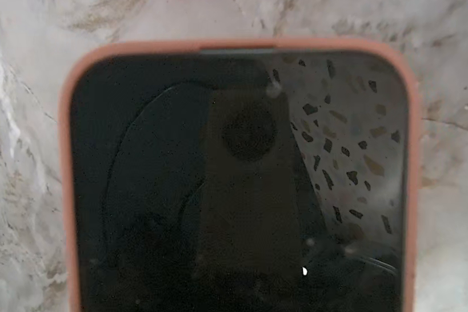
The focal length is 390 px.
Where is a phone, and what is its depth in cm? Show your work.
Pixel: (217, 254)
Opposite edges: (68, 288), (412, 284)
Apparent size = √((412 - 68)² + (288 - 284)²) = 344 px
Physical size ≈ 7.2 cm
Depth = focal length × physical size / apparent size = 390 × 7.2 / 344 = 8.2 cm
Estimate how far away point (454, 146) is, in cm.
14.9
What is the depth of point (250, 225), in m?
0.081
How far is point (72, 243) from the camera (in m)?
0.081
